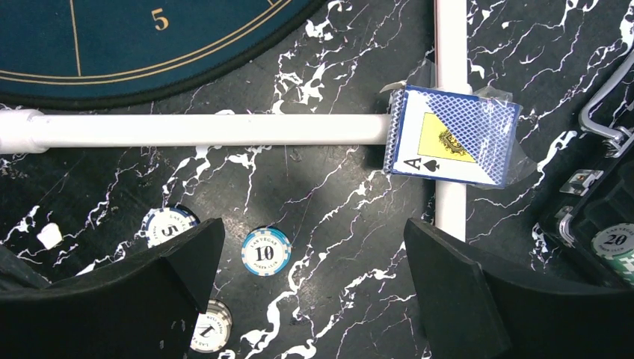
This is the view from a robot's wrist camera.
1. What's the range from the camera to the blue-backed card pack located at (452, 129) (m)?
0.240
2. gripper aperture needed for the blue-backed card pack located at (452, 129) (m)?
0.064
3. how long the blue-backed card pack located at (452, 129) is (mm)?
91
